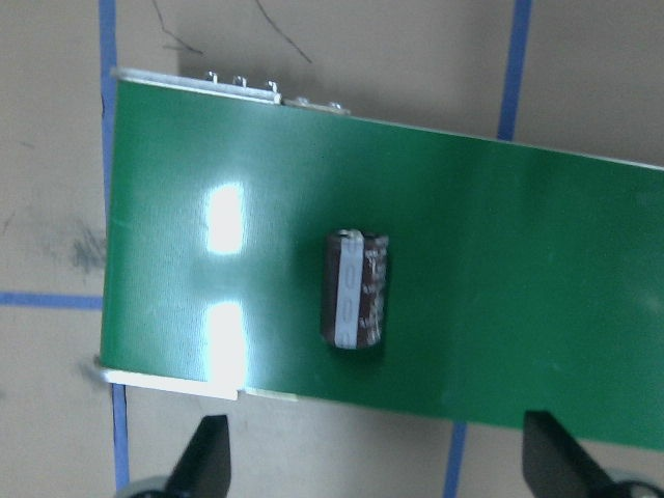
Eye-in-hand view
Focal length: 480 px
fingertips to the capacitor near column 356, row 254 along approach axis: 7.6 cm.
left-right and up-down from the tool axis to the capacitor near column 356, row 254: Left: 0.2 cm, up: 4.8 cm.
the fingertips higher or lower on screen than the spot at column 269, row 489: Higher.
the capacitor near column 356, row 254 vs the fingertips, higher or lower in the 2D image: Higher.
